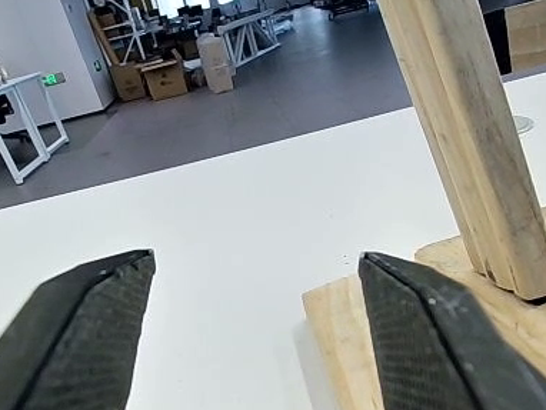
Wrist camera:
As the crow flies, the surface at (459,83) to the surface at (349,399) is 132 millimetres.
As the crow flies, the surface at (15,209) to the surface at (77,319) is 591 millimetres.
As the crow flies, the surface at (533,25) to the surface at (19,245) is 491 millimetres.
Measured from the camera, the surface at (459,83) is 175 millimetres away.
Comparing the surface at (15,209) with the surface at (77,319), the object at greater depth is the surface at (15,209).
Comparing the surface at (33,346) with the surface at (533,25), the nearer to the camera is the surface at (33,346).
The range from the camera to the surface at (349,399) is 169 millimetres.
